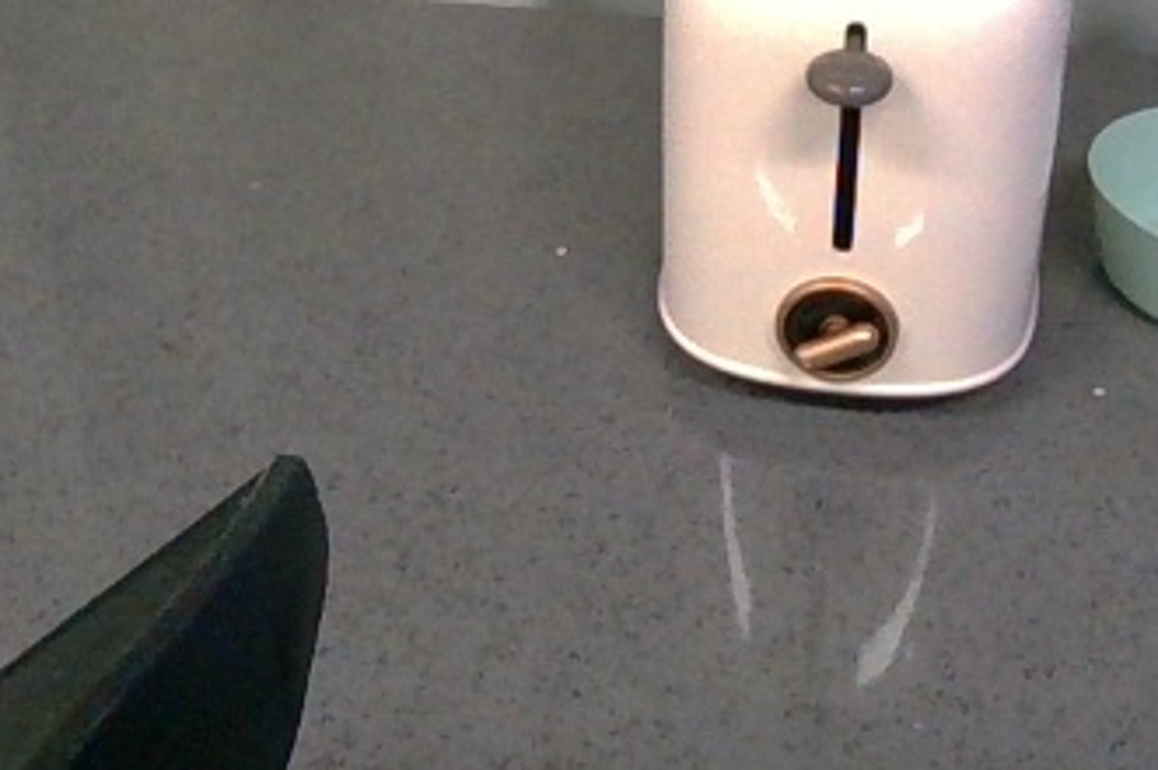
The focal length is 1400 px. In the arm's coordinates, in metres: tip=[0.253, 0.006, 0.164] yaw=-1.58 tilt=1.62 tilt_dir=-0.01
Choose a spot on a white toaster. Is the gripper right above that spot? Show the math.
White toaster: pixel (858, 152)
Going straight down, the gripper lands: below the picture
Error right in the picture ≈ 0.029 m
Error up in the picture ≈ 0.299 m
Picture right, in the arm's axes = (cos(yaw), sin(yaw)) = (cos(-1.58), sin(-1.58)) = (-0.009, -1.000)
Picture up, in the arm's axes = (-sin(yaw), cos(yaw)) = (1.000, -0.009)
Move = error right × picture right + error up × picture up = 0.029 × (-0.009, -1.000) + 0.299 × (1.000, -0.009) = (0.299, -0.032) m
Target = tip + move = (0.253, 0.006) + (0.299, -0.032) = (0.552, -0.026) m
Distance to move = √(0.299² + (-0.032)²) = 0.301 m
Lined up (within 0.02 m)? 0.301 ≥ 0.02, so no
